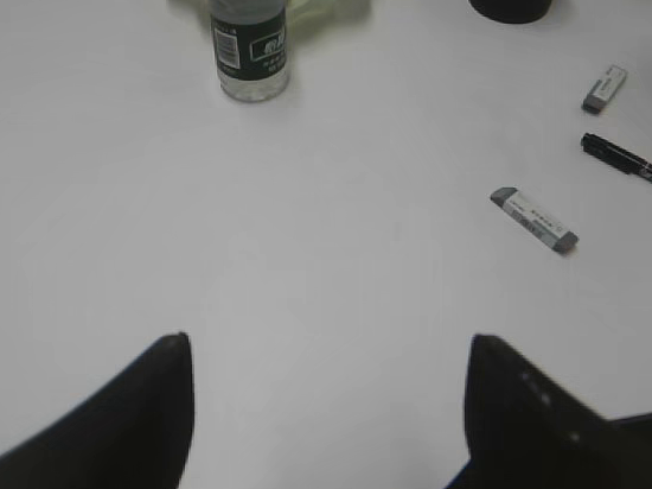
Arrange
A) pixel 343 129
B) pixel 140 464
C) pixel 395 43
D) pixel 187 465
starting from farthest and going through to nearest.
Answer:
1. pixel 395 43
2. pixel 343 129
3. pixel 187 465
4. pixel 140 464

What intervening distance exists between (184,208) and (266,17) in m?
0.151

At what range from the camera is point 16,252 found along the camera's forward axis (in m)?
0.396

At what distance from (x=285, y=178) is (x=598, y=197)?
0.756 feet

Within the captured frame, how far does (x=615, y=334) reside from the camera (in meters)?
0.375

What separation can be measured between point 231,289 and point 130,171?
13.1cm

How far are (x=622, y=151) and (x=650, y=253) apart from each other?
0.086 meters

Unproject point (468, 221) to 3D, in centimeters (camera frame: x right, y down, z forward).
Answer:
(10.2, -1.7, 41.9)

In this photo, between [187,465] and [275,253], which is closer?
[187,465]

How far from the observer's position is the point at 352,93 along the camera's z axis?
0.488 m

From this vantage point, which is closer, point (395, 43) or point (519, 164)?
point (519, 164)

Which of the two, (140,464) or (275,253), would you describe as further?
(275,253)

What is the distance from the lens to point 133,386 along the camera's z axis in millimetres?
95

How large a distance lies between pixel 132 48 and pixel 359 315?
32.5cm

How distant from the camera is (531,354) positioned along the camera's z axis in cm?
36.5

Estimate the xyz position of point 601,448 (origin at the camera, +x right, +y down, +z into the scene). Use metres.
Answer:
(0.036, 0.027, 0.079)

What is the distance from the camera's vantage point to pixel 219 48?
0.441 metres

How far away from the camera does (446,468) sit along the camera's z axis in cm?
32.8

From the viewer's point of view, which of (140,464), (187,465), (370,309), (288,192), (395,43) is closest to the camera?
(140,464)

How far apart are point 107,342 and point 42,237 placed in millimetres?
98

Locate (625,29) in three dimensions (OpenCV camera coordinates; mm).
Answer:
(277, -200, 543)

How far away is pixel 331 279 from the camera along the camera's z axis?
390mm

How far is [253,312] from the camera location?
37.5 cm
